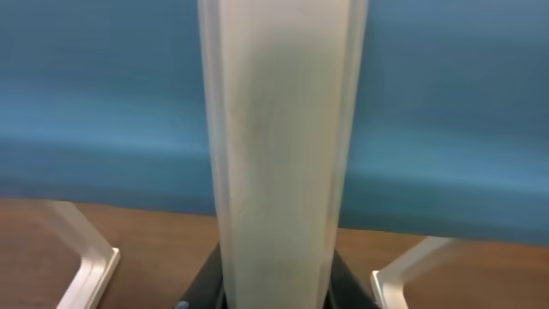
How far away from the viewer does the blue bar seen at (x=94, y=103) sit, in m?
Approximately 0.072 metres

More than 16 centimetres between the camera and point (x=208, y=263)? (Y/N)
N

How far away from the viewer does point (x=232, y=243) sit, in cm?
Approximately 6.5 centimetres

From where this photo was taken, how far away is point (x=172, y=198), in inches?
Approximately 3.1 inches

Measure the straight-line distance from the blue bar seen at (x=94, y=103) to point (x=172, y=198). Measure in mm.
Approximately 32 millimetres

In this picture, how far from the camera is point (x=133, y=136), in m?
Approximately 0.074 metres

